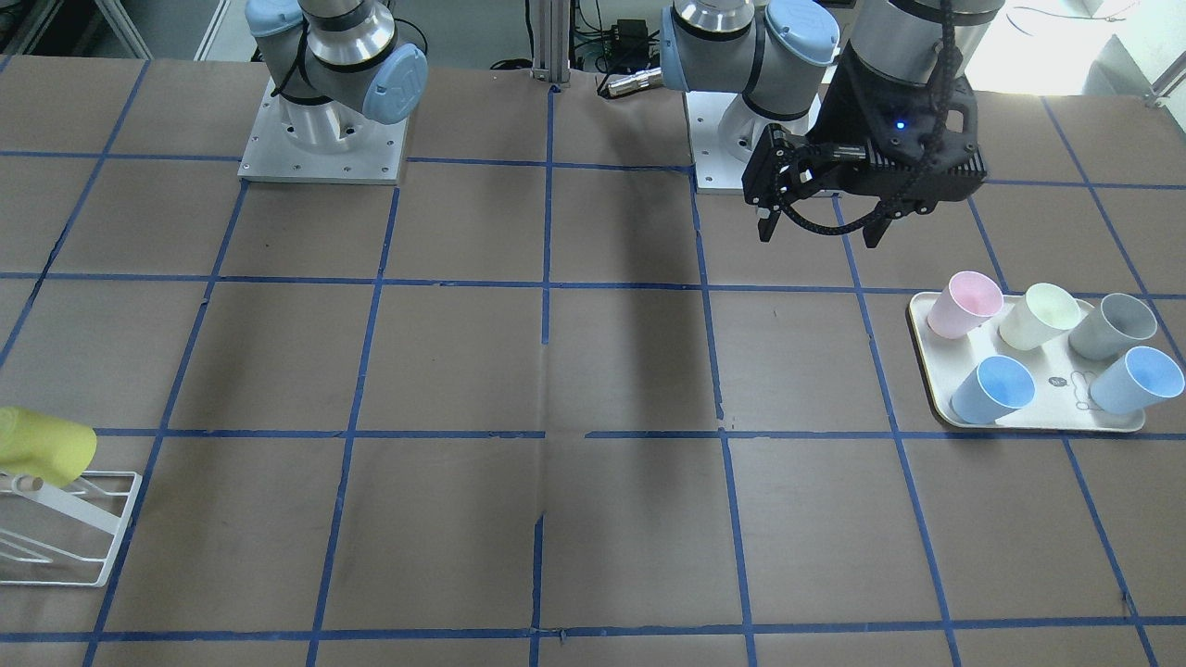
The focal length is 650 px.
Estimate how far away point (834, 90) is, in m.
0.437
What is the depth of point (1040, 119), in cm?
121.0
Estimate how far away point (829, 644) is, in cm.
74.1
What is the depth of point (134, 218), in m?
0.994
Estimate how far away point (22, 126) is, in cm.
108.4
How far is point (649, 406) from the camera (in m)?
0.876
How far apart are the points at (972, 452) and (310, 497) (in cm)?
86.1
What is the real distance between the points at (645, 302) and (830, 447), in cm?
32.7
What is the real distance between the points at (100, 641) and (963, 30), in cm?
97.5
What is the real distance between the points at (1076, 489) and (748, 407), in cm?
43.6
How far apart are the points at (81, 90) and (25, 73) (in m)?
0.121
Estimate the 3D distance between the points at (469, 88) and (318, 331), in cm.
53.7
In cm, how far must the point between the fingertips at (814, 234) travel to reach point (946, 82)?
16.2
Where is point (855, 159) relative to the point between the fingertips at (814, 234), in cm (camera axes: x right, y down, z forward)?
-3.3, -1.8, -16.9
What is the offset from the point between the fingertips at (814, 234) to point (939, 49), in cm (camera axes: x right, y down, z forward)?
0.9, -7.7, -18.6
